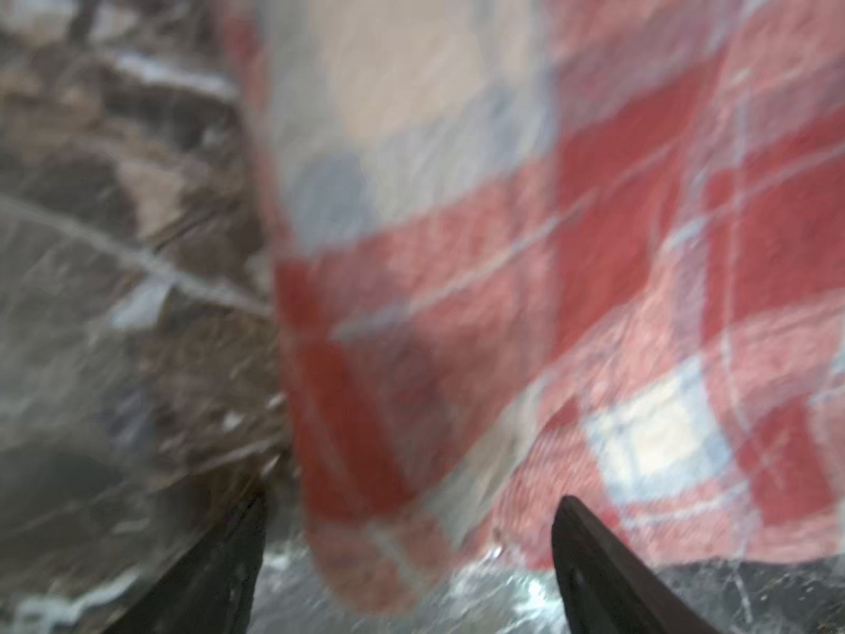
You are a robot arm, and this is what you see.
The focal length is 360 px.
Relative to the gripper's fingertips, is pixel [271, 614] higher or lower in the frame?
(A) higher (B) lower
(B)
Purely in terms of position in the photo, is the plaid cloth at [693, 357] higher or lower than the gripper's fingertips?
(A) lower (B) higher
(B)
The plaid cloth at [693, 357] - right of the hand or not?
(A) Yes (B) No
(A)
